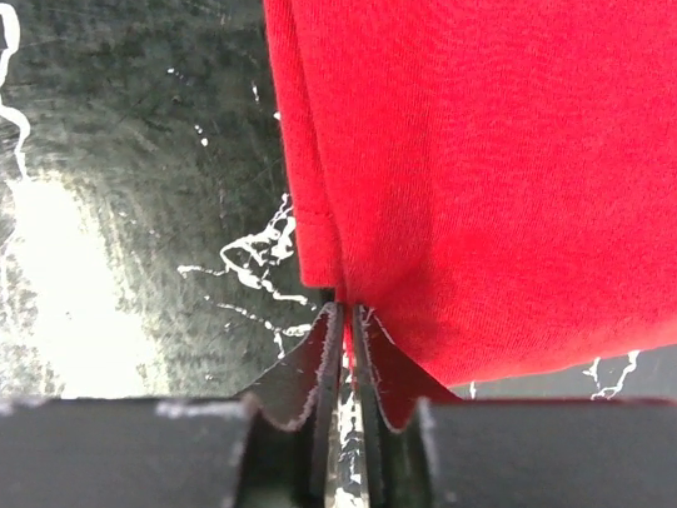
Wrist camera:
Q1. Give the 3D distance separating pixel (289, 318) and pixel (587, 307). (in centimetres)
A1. Just about 9.3 centimetres.

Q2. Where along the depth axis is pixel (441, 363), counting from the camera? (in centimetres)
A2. Somewhere near 15.3 centimetres.

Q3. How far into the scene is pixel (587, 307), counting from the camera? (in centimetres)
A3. Its depth is about 14.9 centimetres.

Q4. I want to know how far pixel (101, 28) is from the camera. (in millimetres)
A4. 120 millimetres, roughly.

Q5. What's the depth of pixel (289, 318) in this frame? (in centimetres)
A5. 15.6 centimetres.

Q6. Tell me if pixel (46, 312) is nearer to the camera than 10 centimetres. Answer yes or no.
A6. No

